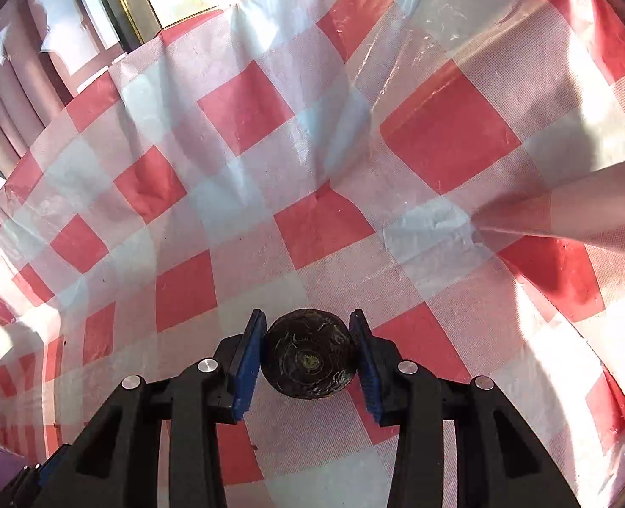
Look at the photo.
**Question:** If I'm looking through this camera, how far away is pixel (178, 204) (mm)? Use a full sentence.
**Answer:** Pixel (178, 204) appears at a camera distance of 203mm.

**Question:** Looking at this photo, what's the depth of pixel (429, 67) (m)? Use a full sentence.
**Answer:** The depth of pixel (429, 67) is 0.092m.

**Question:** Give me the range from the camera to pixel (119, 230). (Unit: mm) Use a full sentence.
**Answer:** Along the camera's viewing axis, pixel (119, 230) is 202mm out.

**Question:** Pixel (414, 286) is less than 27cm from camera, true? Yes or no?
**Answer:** Yes

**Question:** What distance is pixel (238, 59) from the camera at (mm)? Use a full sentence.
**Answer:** Pixel (238, 59) is at a depth of 145mm.

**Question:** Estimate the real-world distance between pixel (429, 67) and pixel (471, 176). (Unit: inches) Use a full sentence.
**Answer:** The estimated distance from pixel (471, 176) to pixel (429, 67) is 2.2in.

